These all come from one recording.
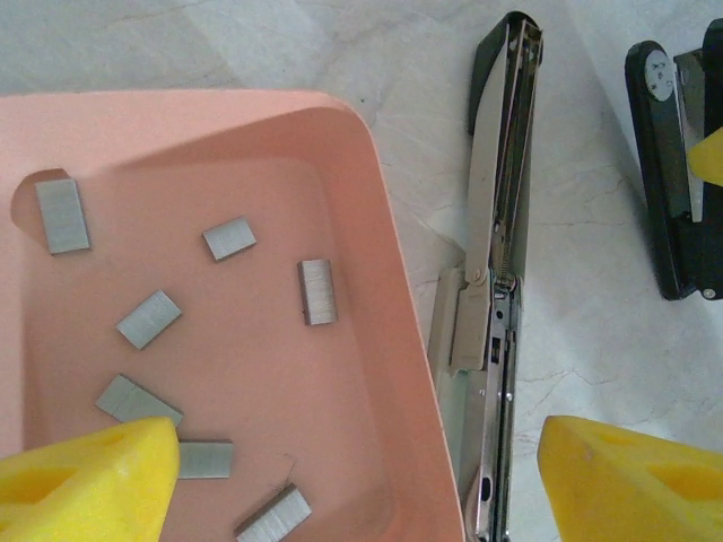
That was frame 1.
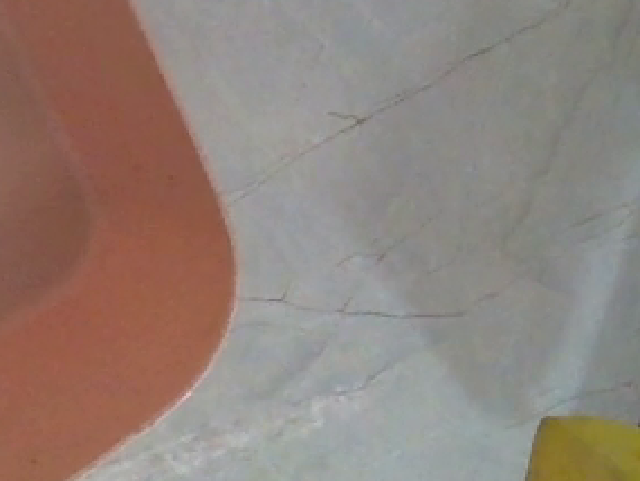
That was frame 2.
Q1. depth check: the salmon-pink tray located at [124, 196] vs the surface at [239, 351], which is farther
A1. Given the salmon-pink tray located at [124, 196] and the surface at [239, 351], the farther one from the lens is the surface at [239, 351].

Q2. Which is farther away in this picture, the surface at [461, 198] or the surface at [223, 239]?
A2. Of the surface at [461, 198] and the surface at [223, 239], the one farther from the camera is the surface at [461, 198].

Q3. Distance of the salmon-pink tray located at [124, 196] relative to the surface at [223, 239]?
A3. The straight-line distance between the surface at [223, 239] and the salmon-pink tray located at [124, 196] is 32 mm.

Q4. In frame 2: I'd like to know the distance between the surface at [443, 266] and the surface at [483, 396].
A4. From the surface at [443, 266] to the surface at [483, 396] it is 33 mm.

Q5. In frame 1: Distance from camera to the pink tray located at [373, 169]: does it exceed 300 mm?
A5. Nope.

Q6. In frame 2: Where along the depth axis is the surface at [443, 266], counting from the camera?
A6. The surface at [443, 266] has a depth from the camera of 200 mm.

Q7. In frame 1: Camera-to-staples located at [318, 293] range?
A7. Seen from the camera, the staples located at [318, 293] lie at a depth of 185 mm.

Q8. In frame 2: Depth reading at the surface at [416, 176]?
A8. The photo places the surface at [416, 176] at a depth of 193 mm.

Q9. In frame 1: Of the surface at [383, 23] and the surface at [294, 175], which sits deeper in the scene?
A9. Of the pair the surface at [383, 23] and the surface at [294, 175], the one farther out is the surface at [383, 23].

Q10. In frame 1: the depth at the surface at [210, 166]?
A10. Relative to the camera, the surface at [210, 166] sits at a depth of 181 mm.

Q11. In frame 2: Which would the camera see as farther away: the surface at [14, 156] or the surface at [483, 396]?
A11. Of the surface at [14, 156] and the surface at [483, 396], the more remote from the camera is the surface at [483, 396].

